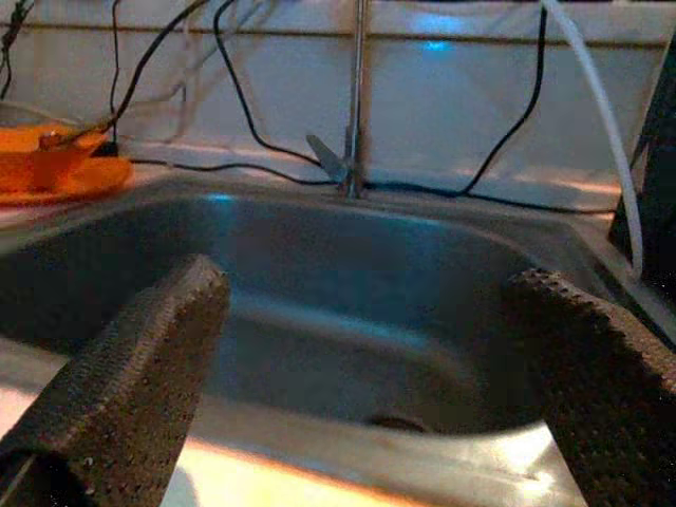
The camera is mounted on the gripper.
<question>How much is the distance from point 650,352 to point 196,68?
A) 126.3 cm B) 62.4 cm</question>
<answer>B)</answer>
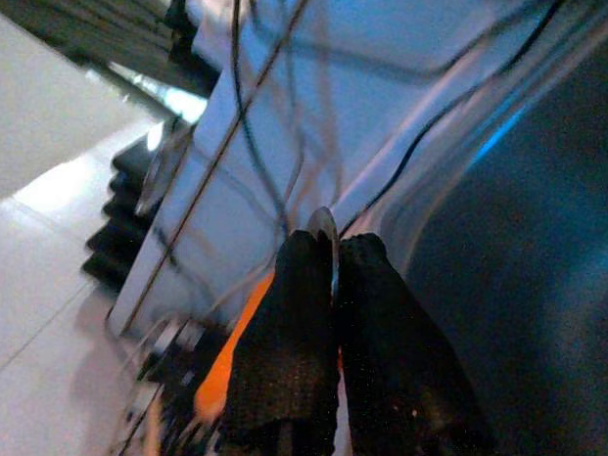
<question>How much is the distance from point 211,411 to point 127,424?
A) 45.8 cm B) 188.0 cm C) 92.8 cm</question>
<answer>A)</answer>
